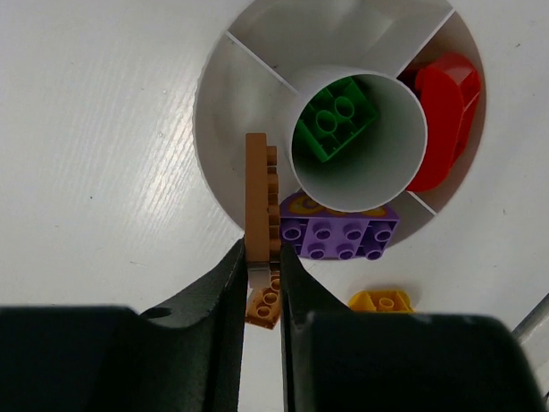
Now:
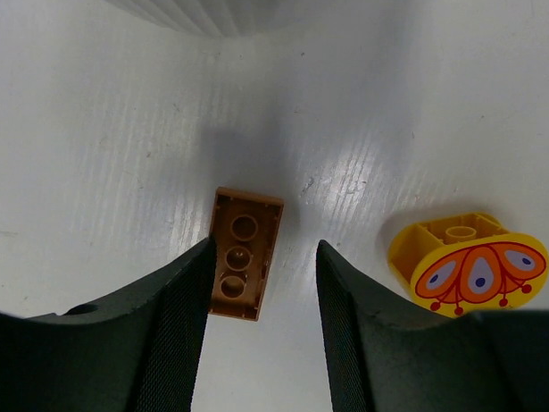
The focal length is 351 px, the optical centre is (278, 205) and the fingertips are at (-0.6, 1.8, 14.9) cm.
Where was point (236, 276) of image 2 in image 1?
[267, 307]
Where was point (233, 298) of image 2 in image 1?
[263, 317]
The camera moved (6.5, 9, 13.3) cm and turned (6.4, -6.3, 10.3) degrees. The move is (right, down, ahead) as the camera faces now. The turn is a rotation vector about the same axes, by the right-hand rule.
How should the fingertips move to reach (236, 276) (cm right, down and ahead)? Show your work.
Match in image 1: (267, 307)
Lens distortion: small
Corrected for the turn = (267, 307) rotated by (-6.4, 6.3, -10.3) degrees = (329, 348)
Disparity in x = 329 - 236 = 93 px
Pixels from centre = 329 - 278 = 51 px
Depth = (focal length * move right - pixels from centre * move ahead) / disparity = (351 * 6.5 - 51 * 13.3) / 93 = (2281.5 - 678.3) / 93 = 1603.2 / 93 = 17.2 cm
Right of the camera = (x - centre x) * depth / focal length = (236 - 278) * 17.2 / 351 = -2.1 cm
Down from the camera = (y - centre y) * depth / focal length = (276 - 205) * 17.2 / 351 = 3.5 cm
Offset = (right, down, depth) - fingertips = (-2.1, 3.5, 17.2) - (-0.6, 1.8, 14.9) = (-1.5, 1.7, 2.3) cm
Would closing now pinch that exact spot? no
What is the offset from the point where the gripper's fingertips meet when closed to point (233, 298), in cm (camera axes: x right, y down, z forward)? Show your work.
Match in image 1: (263, 317)
Lens distortion: small
Corrected for the turn = (263, 317) rotated by (-6.4, 6.3, -10.3) degrees = (327, 360)
Disparity in x = 327 - 233 = 94 px
Pixels from centre = 327 - 278 = 49 px
Depth = (focal length * move right - pixels from centre * move ahead) / disparity = (351 * 6.5 - 49 * 13.3) / 94 = (2281.5 - 651.7) / 94 = 1629.8 / 94 = 17.3 cm
Right of the camera = (x - centre x) * depth / focal length = (233 - 278) * 17.3 / 351 = -2.2 cm
Down from the camera = (y - centre y) * depth / focal length = (298 - 205) * 17.3 / 351 = 4.6 cm
Offset = (right, down, depth) - fingertips = (-2.2, 4.6, 17.3) - (-0.6, 1.8, 14.9) = (-1.6, 2.8, 2.4) cm
Would closing now pinch that exact spot? no
